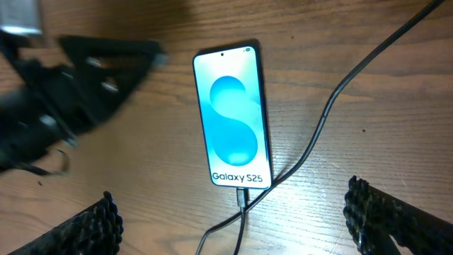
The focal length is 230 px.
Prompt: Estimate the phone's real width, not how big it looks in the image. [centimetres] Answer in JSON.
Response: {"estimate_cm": 7.6}

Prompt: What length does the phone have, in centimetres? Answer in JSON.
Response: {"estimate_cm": 15.8}

